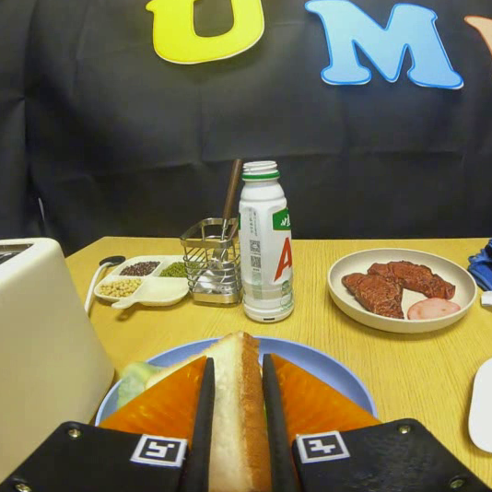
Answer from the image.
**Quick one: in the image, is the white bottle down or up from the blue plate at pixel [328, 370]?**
Up.

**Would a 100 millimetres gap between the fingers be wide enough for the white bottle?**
Yes.

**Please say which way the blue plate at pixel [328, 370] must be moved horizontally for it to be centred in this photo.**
Left.

